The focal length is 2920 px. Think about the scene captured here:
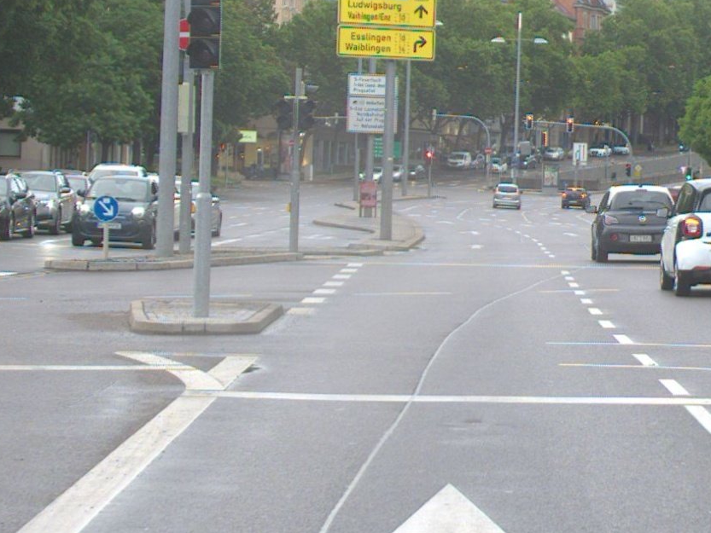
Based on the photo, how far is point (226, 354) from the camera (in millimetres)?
23937

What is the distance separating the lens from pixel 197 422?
1772 cm

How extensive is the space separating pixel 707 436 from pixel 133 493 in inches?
165

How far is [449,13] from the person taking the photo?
7601 cm

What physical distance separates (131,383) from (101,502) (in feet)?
23.9

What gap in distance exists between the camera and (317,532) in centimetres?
1288

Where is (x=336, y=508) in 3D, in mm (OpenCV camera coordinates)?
(-84, 1094, 13318)

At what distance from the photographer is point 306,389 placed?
66.3 feet

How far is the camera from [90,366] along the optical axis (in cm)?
2283

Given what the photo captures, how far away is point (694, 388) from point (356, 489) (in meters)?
6.85

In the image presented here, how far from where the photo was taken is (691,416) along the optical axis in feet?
60.9

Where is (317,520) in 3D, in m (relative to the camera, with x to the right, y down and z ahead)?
(-0.17, 1.13, 13.12)

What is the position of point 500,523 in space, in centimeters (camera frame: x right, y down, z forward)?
(64, 114, 1301)

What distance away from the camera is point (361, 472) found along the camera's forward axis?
15.1 meters

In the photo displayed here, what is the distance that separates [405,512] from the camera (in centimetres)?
1323
